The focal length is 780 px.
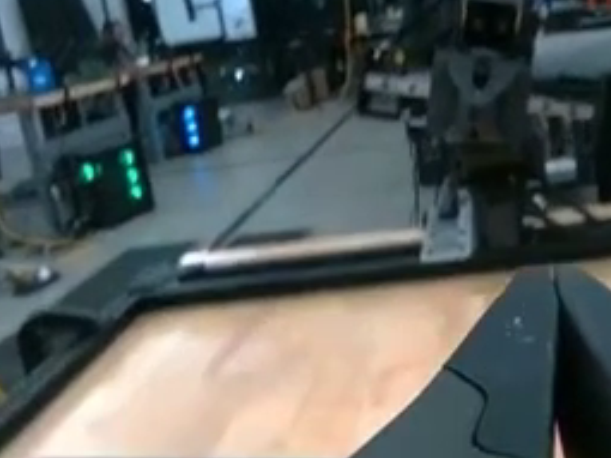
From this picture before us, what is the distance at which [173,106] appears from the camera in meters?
6.499

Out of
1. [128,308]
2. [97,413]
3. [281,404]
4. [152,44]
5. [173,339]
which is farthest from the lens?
[152,44]

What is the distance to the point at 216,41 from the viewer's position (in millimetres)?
6469

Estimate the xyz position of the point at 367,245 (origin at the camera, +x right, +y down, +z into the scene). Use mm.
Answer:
(70, 18, 857)

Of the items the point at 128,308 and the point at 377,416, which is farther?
the point at 128,308

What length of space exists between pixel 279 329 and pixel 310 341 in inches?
1.87

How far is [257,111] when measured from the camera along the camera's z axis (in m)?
6.763

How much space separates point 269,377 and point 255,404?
4.2cm

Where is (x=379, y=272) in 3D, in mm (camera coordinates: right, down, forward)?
(76, 43, 782)

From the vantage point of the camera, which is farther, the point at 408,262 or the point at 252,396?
the point at 408,262

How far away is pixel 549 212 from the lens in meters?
0.793

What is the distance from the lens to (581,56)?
1206 mm

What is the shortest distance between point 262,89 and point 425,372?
6224mm

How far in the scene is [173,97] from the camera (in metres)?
6.505

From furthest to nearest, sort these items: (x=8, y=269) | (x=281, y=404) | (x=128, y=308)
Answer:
(x=8, y=269) > (x=128, y=308) > (x=281, y=404)

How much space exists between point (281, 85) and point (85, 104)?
1593 mm

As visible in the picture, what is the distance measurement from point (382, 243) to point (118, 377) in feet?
1.000

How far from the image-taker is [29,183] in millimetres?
5501

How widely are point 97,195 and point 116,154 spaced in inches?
11.19

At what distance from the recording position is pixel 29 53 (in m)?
5.504

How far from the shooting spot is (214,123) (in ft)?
21.705

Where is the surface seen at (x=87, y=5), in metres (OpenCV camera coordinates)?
(-1.558, -1.642, 6.047)

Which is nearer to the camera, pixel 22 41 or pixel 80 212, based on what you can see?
pixel 80 212
